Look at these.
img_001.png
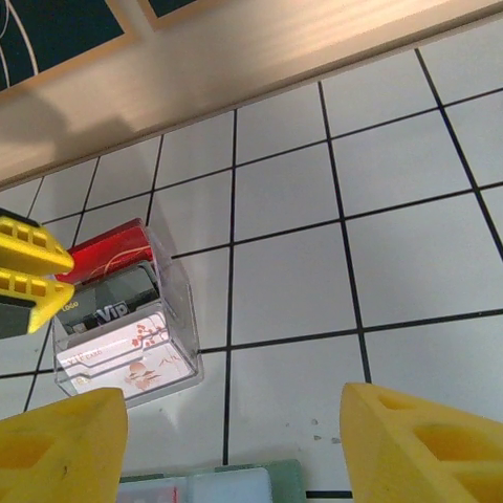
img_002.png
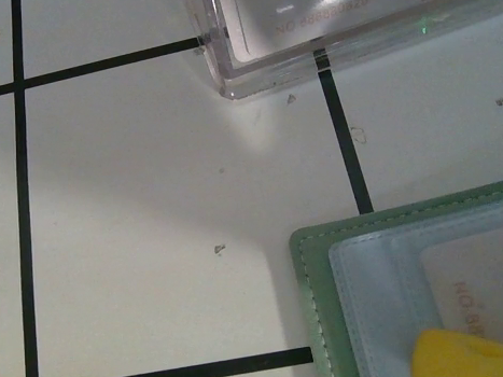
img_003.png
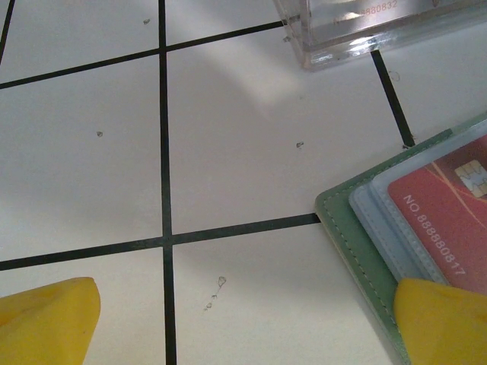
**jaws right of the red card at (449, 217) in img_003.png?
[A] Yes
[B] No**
B

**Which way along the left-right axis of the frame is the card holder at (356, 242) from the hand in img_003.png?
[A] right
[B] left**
A

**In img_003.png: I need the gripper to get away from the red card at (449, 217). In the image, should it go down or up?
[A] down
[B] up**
A

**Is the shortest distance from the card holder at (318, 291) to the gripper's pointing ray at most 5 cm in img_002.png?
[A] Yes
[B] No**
A

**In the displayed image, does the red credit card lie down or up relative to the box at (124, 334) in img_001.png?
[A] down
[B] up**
B

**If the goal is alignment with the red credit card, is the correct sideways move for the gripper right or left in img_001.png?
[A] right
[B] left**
B

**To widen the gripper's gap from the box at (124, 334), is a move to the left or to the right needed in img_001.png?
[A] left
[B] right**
B

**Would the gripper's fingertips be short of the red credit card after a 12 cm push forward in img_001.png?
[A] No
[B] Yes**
B

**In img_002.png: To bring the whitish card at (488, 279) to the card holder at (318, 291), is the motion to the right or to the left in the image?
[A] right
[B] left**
B

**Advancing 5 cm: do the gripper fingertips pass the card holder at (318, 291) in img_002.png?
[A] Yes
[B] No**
A

